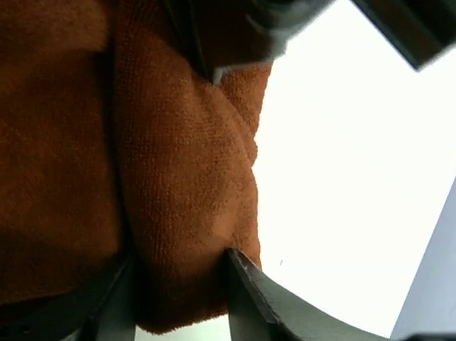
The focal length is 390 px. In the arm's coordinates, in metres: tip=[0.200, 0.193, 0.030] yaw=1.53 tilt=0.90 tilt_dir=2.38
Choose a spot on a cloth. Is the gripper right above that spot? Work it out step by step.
Cloth: at (46, 134)
Going straight down, the gripper lands at: (185, 262)
Offset right in the image ≈ -0.045 m
Offset up in the image ≈ 0.049 m
Image right, in the arm's axes = (cos(yaw), sin(yaw)) = (cos(1.53), sin(1.53)) = (0.041, 0.999)
Image up, in the arm's axes = (-sin(yaw), cos(yaw)) = (-0.999, 0.041)
Move = offset right × image right + offset up × image up = -0.045 × (0.041, 0.999) + 0.049 × (-0.999, 0.041) = (-0.051, -0.043) m
Target = tip + move = (0.200, 0.193) + (-0.051, -0.043) = (0.149, 0.150) m
Length of the move = √((-0.051)² + (-0.043)²) = 0.067 m
Lined up (within 0.02 m)? 0.067 ≥ 0.02, so no
